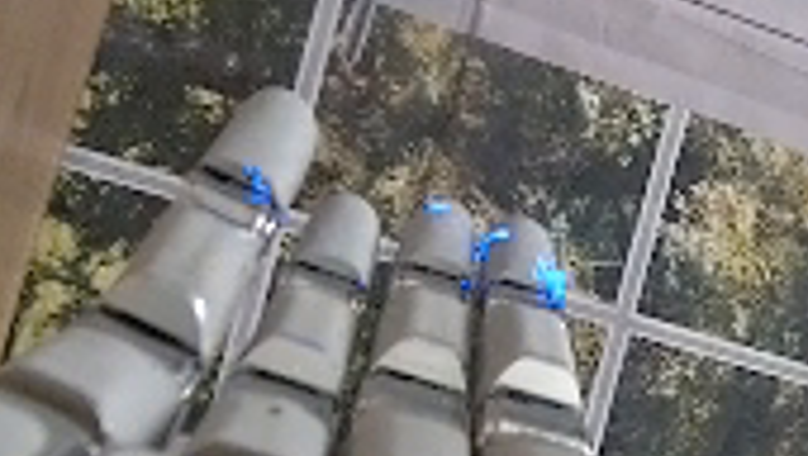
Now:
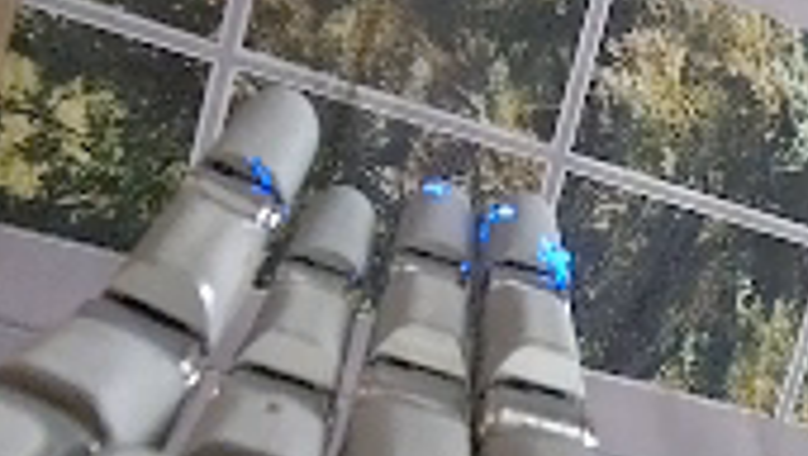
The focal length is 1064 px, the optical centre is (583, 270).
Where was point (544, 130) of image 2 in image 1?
[606, 290]
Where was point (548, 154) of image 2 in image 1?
[610, 316]
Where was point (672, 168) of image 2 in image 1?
[744, 329]
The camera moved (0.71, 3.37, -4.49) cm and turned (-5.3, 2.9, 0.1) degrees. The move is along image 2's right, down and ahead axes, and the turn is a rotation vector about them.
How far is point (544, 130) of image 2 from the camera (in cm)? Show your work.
Same point in image 1: (606, 290)
Lens distortion: small, but non-square pixels can throw off triangulation
Estimated depth ≈ 64.2 cm
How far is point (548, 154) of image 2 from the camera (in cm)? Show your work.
Same point in image 1: (610, 316)
Lens distortion: small, but non-square pixels can throw off triangulation
Estimated depth ≈ 64.5 cm
